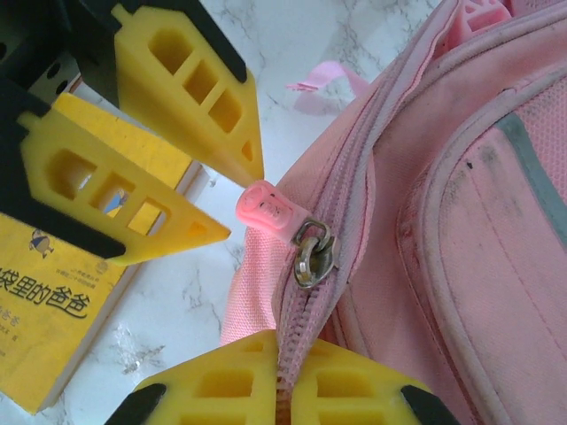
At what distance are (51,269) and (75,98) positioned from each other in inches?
5.81

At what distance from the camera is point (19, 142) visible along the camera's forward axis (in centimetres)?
7.6

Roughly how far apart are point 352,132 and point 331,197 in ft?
0.075

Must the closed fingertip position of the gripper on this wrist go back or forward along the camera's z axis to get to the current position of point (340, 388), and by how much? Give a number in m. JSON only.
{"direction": "back", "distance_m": 0.022}

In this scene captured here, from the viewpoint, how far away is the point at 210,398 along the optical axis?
0.060 meters

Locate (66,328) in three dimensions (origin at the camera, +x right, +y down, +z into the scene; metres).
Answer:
(-0.155, 0.081, 0.247)

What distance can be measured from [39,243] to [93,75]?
0.207 metres

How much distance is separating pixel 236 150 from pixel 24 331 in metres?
0.244

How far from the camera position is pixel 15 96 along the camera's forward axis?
74 mm

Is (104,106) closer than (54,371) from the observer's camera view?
No

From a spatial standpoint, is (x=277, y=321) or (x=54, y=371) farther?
(x=54, y=371)

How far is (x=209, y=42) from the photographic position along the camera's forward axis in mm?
99

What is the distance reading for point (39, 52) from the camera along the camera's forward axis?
0.100 meters

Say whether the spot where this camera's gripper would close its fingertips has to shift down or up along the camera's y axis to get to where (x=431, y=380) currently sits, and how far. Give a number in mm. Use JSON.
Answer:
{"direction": "down", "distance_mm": 32}

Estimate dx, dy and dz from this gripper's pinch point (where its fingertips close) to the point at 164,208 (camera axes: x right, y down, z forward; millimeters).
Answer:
(-36, -38, 9)

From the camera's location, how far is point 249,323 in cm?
10.1

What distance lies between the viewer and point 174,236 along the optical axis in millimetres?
104

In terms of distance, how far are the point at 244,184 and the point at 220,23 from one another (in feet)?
0.833

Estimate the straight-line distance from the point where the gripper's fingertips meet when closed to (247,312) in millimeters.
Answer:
16

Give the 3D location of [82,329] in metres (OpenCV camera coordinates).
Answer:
(-0.143, 0.082, 0.246)

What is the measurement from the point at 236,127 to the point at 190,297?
7.14 inches

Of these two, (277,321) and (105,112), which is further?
(105,112)

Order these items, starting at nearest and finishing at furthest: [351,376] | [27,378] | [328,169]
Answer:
[351,376]
[328,169]
[27,378]

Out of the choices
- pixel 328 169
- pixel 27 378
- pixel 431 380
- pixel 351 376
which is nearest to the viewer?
pixel 351 376

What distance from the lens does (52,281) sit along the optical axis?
0.845 feet

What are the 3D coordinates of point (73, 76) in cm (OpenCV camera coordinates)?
(-7.7, -5.1, 12.7)

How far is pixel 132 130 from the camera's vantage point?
0.281 metres
